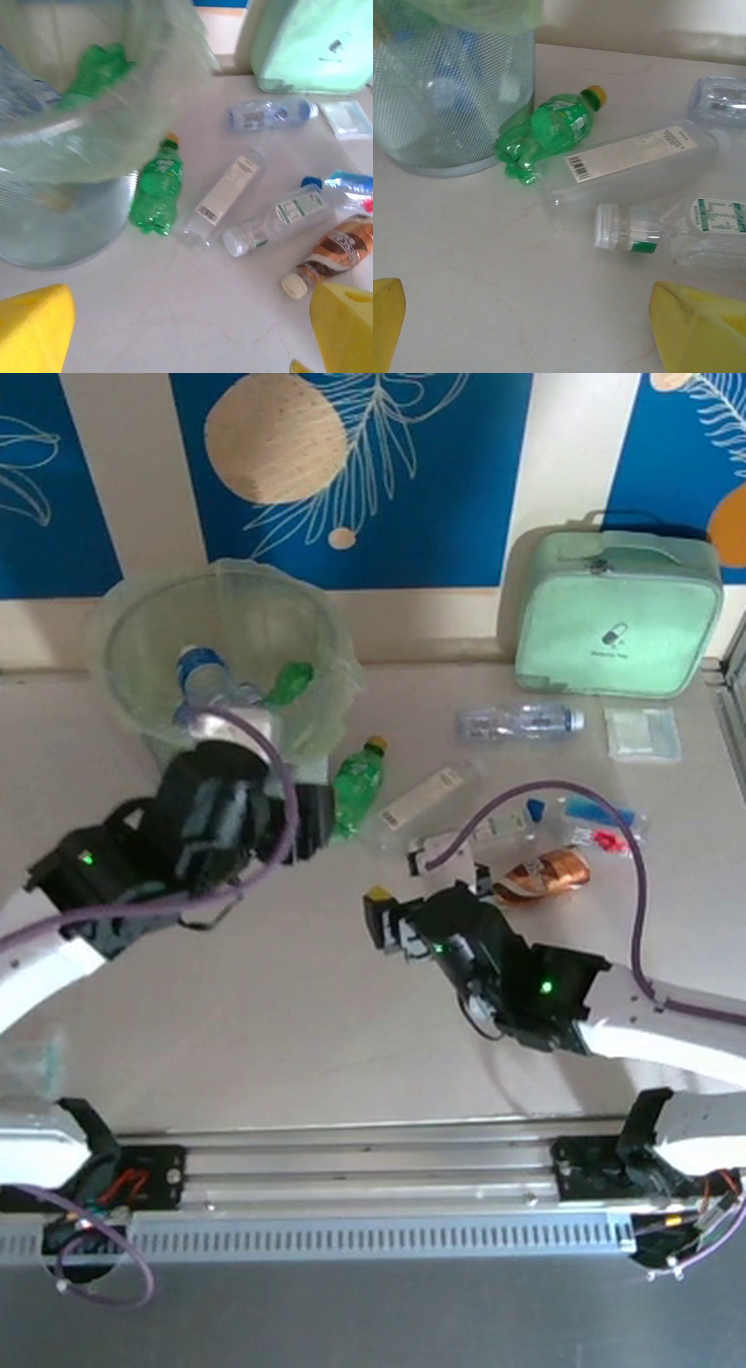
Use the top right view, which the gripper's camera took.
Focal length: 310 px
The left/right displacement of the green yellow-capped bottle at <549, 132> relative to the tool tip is 0.023 m right.
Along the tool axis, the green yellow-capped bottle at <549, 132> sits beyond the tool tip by 0.242 m.
